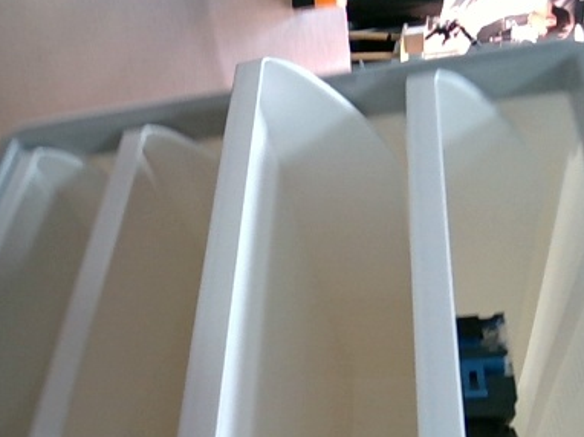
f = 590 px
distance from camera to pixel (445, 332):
16.9 centimetres.
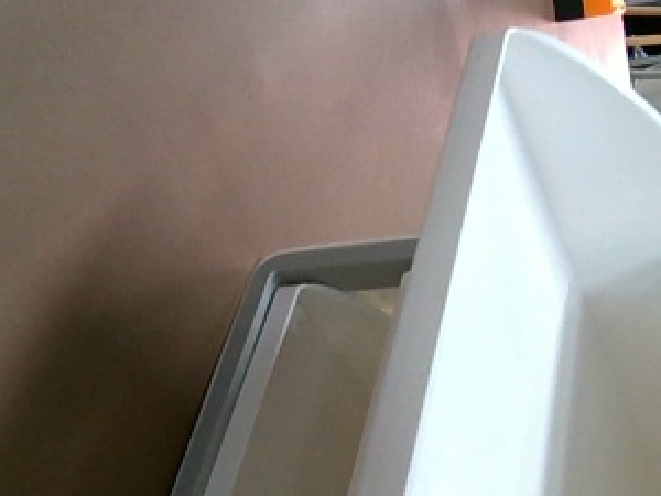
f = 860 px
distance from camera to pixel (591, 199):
27.8 centimetres.
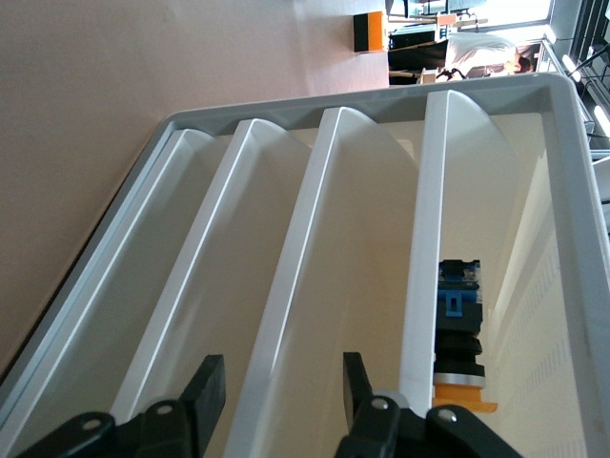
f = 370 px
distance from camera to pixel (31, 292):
21.6 centimetres.
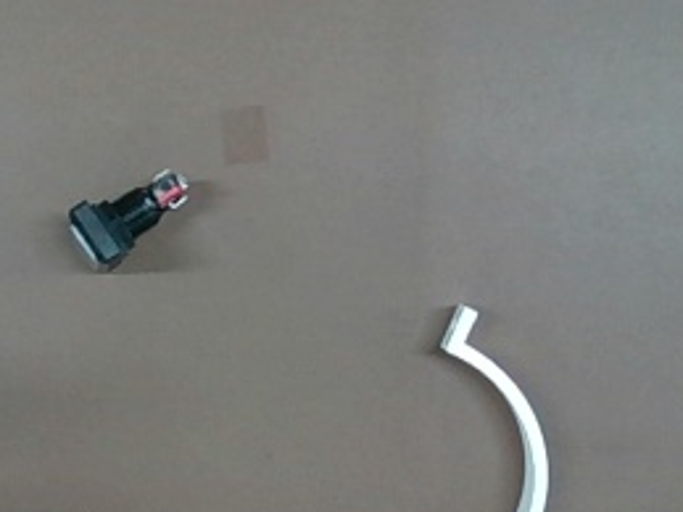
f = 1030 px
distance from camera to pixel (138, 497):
54.9 centimetres.
